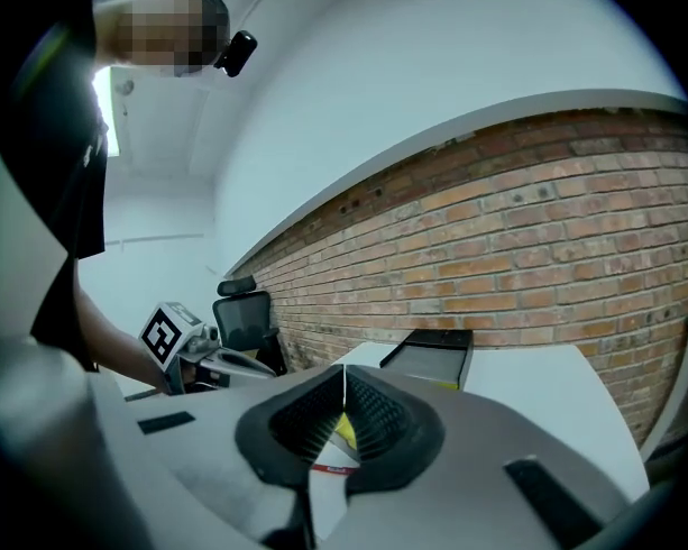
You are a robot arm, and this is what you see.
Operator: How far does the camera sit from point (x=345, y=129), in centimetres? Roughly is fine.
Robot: 53 cm.
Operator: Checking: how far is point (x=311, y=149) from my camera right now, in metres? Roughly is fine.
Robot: 0.66 m.
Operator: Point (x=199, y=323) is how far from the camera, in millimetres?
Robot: 197 mm.
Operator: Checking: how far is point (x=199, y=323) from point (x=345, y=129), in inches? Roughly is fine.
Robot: 29 in.
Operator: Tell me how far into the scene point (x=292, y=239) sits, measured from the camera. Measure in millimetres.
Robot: 1057 mm.
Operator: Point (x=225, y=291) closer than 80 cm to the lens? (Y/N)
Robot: N.
